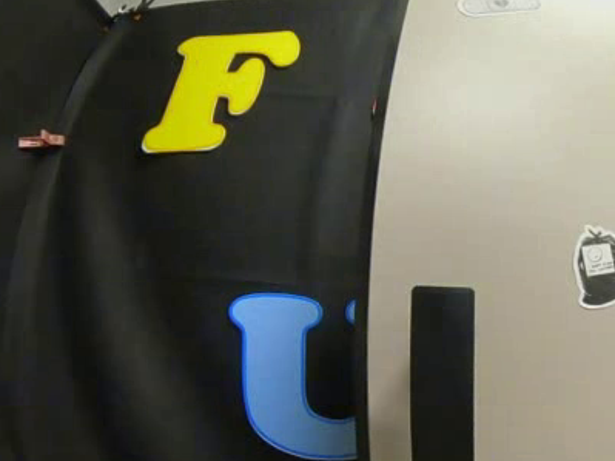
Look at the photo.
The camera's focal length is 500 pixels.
Tell me the distance from the viewpoint to the spot at column 210, row 125.
Answer: 37.6 inches
Depth reading at the spot at column 136, row 279?
Answer: 35.2 inches
Tell me the distance from the camera to the spot at column 196, row 323.
Answer: 33.4 inches
